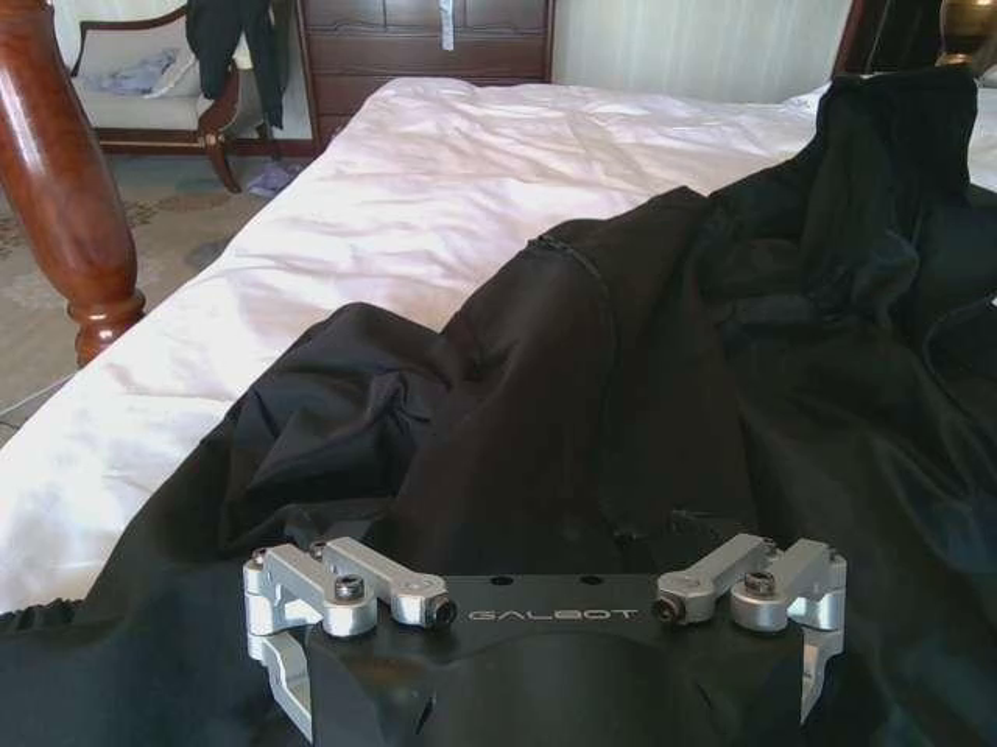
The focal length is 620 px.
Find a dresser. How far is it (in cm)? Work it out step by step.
Pixel: (362, 42)
Endpoints: (306, 73), (549, 73)
Size in the image = 549 - 306 = 243 px
Real size: about 113.4 cm
Distance from the camera = focal length * real size / size in the image = 620 * 113.4 / 243 = 289.3 cm
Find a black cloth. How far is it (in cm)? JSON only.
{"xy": [687, 372], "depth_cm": 34.3}
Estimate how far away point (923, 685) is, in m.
0.224
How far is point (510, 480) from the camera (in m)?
0.246
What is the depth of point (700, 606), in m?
0.130
